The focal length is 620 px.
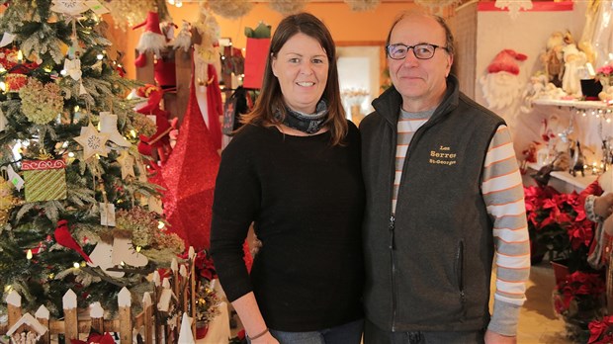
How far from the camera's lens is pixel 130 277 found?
7.82 feet

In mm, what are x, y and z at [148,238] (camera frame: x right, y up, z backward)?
(-621, -263, -2430)

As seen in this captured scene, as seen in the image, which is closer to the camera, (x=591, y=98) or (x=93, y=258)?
(x=93, y=258)

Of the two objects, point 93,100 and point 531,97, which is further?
point 531,97

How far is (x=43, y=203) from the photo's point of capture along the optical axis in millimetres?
2246

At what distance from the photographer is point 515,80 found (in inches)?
212

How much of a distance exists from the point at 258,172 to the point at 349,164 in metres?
0.27

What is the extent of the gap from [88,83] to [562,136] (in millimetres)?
3931

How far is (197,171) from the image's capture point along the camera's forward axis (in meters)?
3.65

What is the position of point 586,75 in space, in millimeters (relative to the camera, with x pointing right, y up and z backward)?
(2066, 710, -4547)

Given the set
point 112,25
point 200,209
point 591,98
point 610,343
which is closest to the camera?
point 610,343

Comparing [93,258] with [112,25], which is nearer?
[93,258]

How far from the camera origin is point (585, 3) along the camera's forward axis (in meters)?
5.06

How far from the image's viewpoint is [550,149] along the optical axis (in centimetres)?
504

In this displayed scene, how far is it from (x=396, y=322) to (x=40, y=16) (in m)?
1.61

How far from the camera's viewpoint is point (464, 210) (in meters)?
1.60

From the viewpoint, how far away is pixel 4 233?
7.29ft

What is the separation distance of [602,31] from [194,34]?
9.81 feet

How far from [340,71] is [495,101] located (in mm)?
4401

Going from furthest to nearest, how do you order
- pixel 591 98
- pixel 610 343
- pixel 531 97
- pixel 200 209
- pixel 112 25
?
pixel 112 25
pixel 531 97
pixel 591 98
pixel 200 209
pixel 610 343

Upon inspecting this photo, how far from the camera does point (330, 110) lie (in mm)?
1757

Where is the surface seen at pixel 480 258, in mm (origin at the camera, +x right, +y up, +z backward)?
(466, -232, -1657)

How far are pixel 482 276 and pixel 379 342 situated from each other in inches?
13.7
